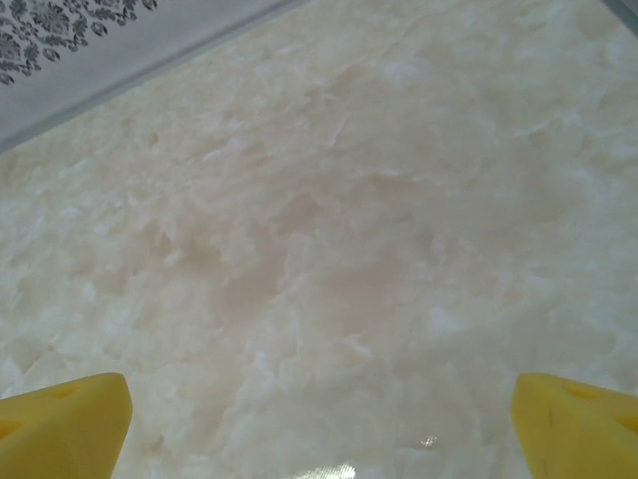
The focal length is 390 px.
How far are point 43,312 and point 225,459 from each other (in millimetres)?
204

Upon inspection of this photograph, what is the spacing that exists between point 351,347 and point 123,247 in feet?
0.68

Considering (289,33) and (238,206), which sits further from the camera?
(289,33)

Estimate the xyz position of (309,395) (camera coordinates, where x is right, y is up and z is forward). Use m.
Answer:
(-0.006, -0.091, 0.234)

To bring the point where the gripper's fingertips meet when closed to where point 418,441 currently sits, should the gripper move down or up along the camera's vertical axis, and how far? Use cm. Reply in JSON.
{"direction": "down", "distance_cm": 7.1}

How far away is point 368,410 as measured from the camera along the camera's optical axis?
0.727 feet

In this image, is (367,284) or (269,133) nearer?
(367,284)

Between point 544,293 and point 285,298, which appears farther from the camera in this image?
point 285,298

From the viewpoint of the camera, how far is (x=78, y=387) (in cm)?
8.1

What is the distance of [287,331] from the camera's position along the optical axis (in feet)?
0.83

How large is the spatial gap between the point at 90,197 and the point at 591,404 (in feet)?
1.29

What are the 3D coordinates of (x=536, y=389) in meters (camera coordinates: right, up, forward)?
(0.047, -0.031, 0.083)

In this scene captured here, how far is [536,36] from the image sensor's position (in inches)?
11.28

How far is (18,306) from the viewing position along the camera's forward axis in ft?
1.07

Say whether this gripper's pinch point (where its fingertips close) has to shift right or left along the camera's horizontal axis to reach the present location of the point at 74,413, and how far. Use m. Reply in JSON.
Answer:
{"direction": "left", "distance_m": 0.047}

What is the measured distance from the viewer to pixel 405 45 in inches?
12.56

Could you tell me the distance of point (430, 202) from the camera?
0.858 feet

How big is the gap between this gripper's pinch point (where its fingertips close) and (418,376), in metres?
0.14

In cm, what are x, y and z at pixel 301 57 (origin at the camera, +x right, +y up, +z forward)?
(-1.6, 16.6, 34.8)

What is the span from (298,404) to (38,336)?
0.23 m

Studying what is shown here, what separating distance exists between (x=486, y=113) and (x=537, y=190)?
0.07 metres

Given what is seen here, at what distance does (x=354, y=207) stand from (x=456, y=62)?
0.14 metres

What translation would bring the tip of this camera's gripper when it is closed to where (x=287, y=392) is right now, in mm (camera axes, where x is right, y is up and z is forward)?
(-20, -55, 145)

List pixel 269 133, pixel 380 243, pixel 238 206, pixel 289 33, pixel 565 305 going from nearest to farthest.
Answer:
pixel 565 305 < pixel 380 243 < pixel 238 206 < pixel 269 133 < pixel 289 33

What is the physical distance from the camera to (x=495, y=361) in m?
0.21

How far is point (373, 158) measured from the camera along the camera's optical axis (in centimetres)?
28.8

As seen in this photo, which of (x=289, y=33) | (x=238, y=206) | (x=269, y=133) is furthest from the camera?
(x=289, y=33)
